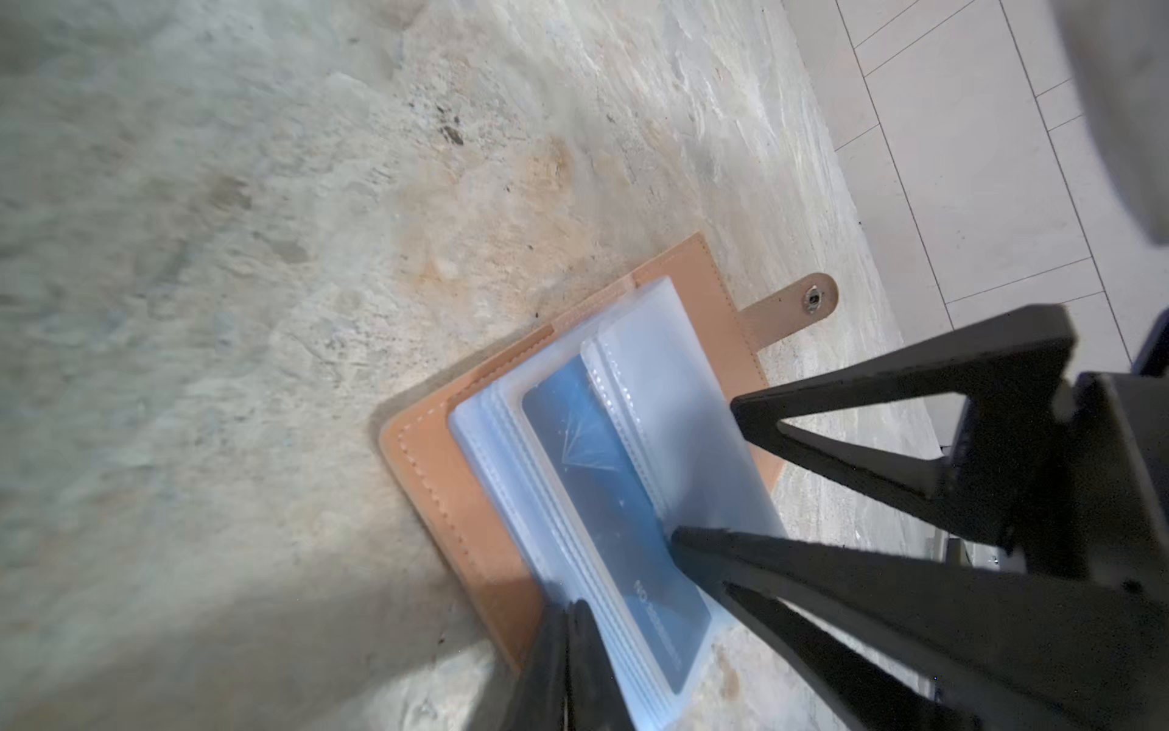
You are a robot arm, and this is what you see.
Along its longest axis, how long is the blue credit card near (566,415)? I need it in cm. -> Roughly 8.2 centimeters.
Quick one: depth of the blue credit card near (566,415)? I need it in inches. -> Roughly 3.9 inches.
